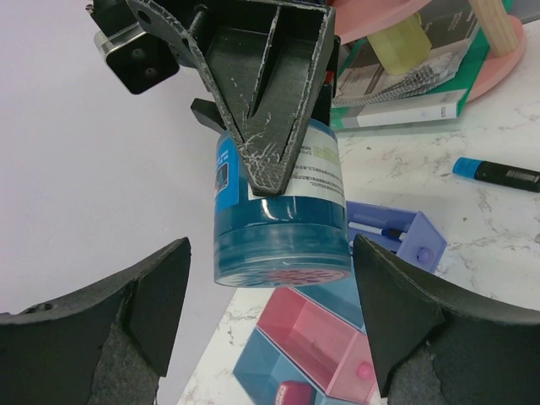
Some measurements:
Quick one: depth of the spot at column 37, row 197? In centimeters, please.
48.4 centimeters.
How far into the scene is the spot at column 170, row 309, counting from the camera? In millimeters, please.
119 millimeters.
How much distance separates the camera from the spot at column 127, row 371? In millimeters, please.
87 millimeters.
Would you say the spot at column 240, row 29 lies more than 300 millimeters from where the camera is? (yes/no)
No.
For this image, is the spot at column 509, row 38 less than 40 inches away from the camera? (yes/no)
Yes.
